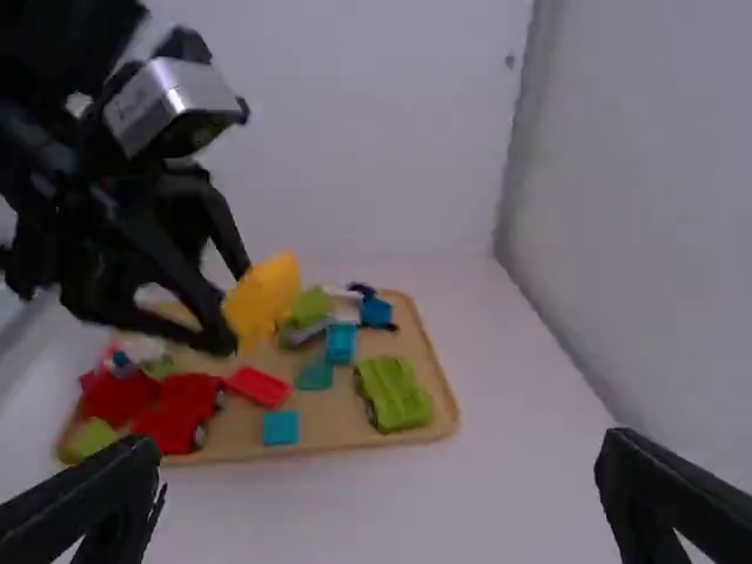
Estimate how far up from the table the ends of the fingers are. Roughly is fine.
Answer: 279 millimeters.
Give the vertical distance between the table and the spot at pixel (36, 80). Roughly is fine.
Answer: 321 millimeters.
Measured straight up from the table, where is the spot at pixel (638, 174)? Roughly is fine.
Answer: 225 millimeters.
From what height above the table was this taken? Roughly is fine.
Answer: 357 millimeters.
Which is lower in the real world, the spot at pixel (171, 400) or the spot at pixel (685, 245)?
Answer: The spot at pixel (171, 400).
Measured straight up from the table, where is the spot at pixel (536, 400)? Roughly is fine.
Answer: 0 millimeters.
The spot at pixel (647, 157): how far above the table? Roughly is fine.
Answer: 245 millimeters.
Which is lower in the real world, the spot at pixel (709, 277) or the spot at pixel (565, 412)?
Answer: The spot at pixel (565, 412).
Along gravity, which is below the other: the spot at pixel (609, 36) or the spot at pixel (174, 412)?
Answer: The spot at pixel (174, 412).
